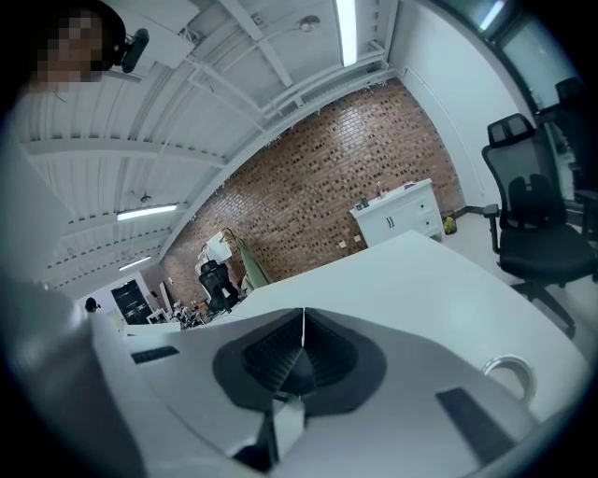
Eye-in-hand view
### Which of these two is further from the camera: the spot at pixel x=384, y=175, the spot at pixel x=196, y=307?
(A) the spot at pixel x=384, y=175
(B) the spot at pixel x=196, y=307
B

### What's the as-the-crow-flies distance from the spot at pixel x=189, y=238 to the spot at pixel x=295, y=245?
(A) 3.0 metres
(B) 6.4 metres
A

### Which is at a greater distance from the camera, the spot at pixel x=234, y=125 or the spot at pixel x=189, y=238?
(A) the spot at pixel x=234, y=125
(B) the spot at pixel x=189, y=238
B

